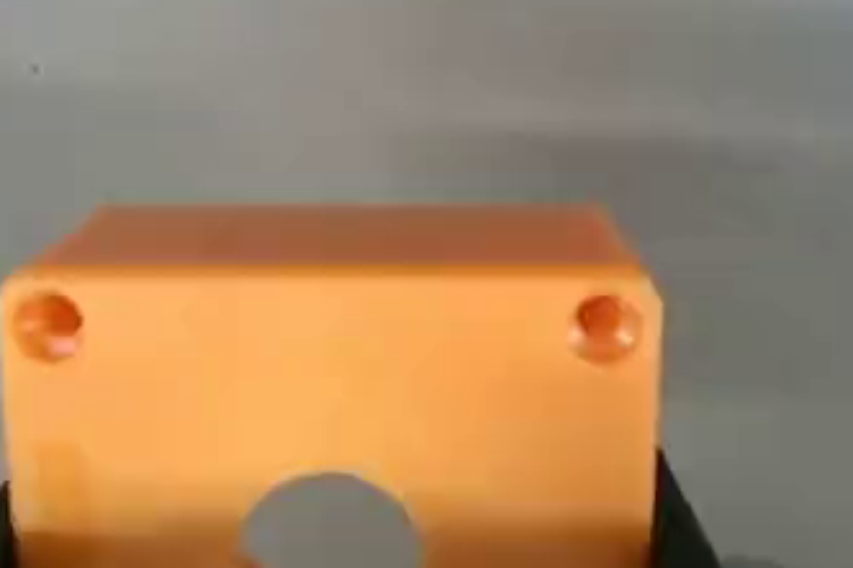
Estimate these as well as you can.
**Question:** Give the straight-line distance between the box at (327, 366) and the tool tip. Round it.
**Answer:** ~5 centimetres

